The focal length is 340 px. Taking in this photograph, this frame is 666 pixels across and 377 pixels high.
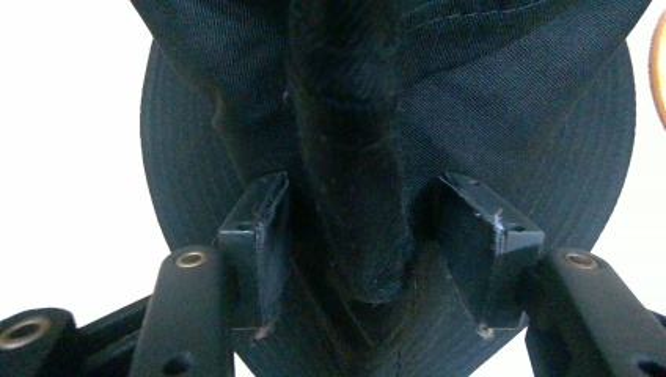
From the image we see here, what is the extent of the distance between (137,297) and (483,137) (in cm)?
16.9

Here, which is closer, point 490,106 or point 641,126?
point 490,106

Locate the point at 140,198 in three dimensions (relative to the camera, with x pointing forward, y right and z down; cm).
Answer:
(17.5, -9.9, 0.5)

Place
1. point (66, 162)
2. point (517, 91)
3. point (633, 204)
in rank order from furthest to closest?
1. point (66, 162)
2. point (633, 204)
3. point (517, 91)

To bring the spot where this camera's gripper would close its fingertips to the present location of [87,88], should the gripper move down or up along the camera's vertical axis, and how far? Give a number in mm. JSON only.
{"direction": "up", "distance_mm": 64}

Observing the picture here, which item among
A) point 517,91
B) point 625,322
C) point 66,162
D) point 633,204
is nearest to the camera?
point 625,322

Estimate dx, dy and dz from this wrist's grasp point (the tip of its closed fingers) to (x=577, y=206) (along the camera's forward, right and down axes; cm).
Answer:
(2.8, 9.3, 0.0)

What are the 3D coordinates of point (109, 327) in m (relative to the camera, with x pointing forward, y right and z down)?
(0.065, -0.043, 0.027)

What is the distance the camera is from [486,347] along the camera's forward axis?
137 millimetres

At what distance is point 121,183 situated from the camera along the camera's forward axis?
6.97 inches

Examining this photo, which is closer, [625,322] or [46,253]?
[625,322]

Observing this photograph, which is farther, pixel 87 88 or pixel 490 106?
pixel 87 88

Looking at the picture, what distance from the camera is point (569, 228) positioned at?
14.4 cm

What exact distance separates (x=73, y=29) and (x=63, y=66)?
0.080 ft

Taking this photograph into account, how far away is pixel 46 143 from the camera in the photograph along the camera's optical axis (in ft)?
0.603

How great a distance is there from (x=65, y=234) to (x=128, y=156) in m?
0.050

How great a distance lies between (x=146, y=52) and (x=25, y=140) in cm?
8.1

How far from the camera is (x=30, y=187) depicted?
0.179 meters

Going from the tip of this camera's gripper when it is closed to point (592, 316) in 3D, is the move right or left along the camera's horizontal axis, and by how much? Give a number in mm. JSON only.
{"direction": "right", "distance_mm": 33}

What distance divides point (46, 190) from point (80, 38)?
0.297 ft

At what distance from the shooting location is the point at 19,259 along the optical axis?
17.1 centimetres

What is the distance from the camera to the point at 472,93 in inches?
4.18

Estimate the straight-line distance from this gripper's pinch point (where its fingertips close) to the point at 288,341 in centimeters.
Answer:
6.5

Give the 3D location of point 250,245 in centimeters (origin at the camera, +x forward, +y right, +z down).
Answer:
(7.3, -1.8, 1.2)

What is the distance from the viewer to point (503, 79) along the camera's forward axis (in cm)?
10.4

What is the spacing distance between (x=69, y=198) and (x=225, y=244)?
0.154m

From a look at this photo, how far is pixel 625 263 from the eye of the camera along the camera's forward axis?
6.11 inches
